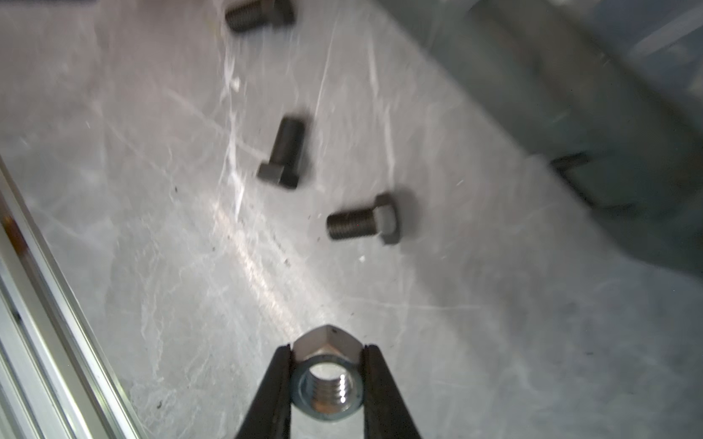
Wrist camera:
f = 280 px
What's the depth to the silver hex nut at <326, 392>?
Approx. 3.8 inches
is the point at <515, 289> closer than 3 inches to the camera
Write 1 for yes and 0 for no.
0
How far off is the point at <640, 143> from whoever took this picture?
Approx. 6.1 inches
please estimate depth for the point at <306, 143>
Approx. 7.0 inches
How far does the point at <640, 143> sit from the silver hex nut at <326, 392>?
Approx. 7.3 inches
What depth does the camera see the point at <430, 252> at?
Approx. 6.8 inches
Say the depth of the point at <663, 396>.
Approx. 6.4 inches
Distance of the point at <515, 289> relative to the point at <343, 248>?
Approx. 3.8 inches
